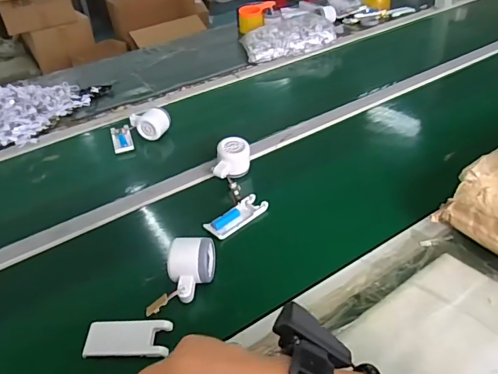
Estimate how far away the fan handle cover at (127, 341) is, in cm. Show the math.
Endpoints: (82, 350), (169, 350)
True span: about 10.1 cm
Span in the image = 169 - 82 = 87 px
Focal length: about 430 px
Depth = focal length * true span / span in the image = 430 * 10.1 / 87 = 49.9 cm
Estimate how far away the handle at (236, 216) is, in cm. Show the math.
Endpoints: (212, 235), (265, 201)
True span: about 9.8 cm
Span in the image = sqrt((265 - 212)^2 + (235 - 201)^2) = 63 px
Depth = focal length * true span / span in the image = 430 * 9.8 / 63 = 66.9 cm
